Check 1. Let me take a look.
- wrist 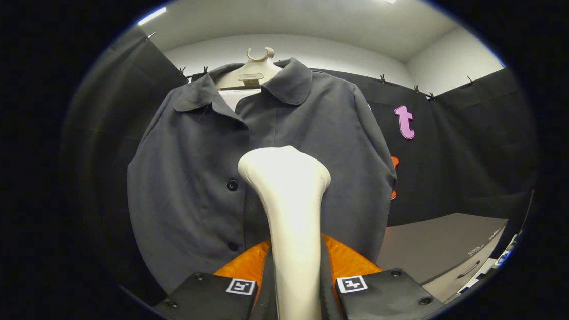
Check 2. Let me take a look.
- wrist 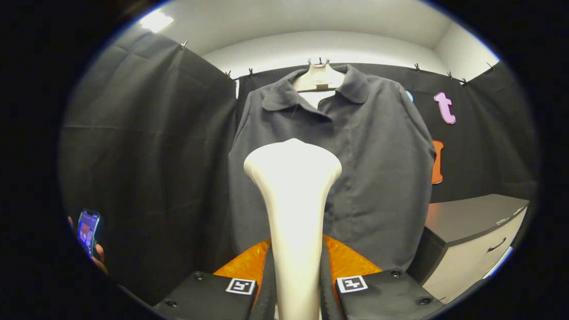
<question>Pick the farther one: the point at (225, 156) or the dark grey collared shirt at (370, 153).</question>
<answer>The point at (225, 156).</answer>
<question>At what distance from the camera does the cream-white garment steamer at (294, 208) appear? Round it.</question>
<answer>Approx. 12 cm.</answer>
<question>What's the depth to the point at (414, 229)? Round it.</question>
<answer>Approx. 21 cm.</answer>
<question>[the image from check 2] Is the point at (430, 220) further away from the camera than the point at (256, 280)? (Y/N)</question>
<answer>Y.</answer>
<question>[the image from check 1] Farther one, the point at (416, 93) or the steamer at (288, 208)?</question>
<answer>The point at (416, 93).</answer>
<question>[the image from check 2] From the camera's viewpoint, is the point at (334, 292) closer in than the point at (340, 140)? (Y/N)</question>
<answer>Y.</answer>
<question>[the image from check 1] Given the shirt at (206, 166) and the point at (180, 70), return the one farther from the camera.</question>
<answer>The point at (180, 70).</answer>
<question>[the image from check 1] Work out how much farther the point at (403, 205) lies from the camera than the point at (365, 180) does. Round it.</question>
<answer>Approx. 67 cm.</answer>
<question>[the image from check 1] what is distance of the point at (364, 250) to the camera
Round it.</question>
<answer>Approx. 17 cm.</answer>
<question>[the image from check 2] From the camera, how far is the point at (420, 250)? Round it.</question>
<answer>Approx. 21 cm.</answer>
